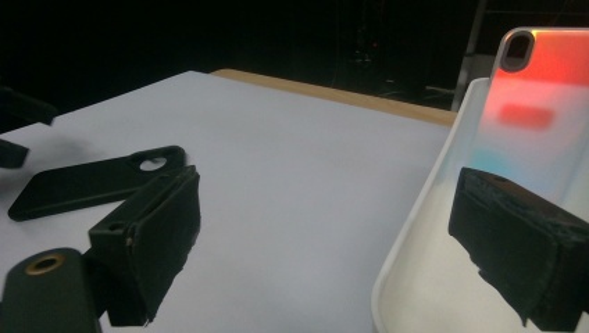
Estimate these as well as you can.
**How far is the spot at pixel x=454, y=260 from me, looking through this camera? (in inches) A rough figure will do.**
9 inches

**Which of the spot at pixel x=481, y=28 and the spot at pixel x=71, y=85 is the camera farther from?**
The spot at pixel x=481, y=28

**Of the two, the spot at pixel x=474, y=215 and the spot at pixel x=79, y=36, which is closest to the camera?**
The spot at pixel x=474, y=215

